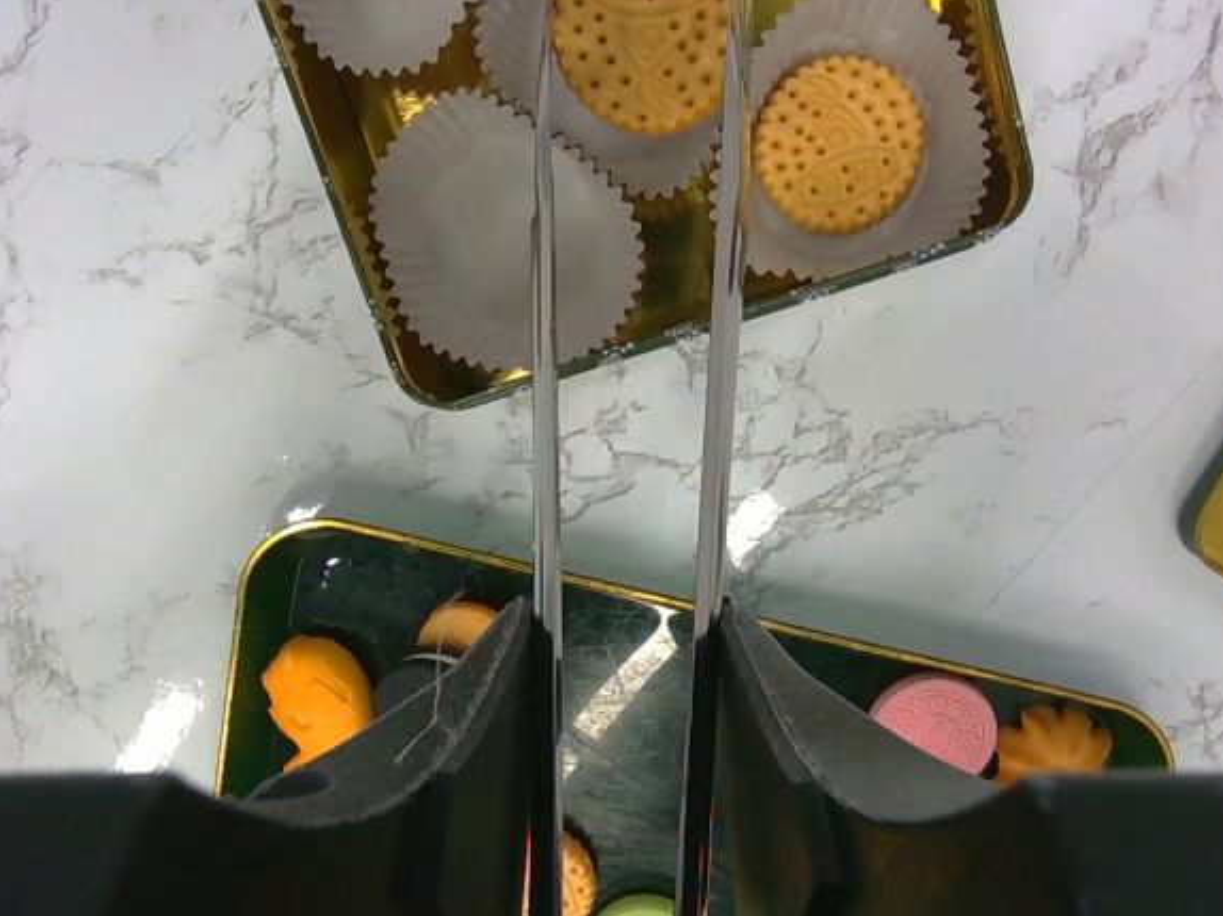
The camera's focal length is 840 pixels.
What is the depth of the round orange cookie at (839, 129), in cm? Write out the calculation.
Actual size ≈ 4.7 cm
Opposite edges: (839, 56), (839, 233)
Size in pixels = 233 - 56 = 177 px
Depth = focal length · actual size / size in pixels = 840 · 4.7 / 177 = 22.3 cm
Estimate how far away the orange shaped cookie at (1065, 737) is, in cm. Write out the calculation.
Actual size ≈ 3.9 cm
Opposite edges: (997, 749), (1109, 731)
Size in pixels = √((1109 - 997)² + (749 - 731)²) = 113 px
Depth = focal length · actual size / size in pixels = 840 · 3.9 / 113 = 29.0 cm
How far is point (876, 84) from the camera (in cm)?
23.1
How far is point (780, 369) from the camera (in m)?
0.269
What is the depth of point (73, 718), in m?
0.306
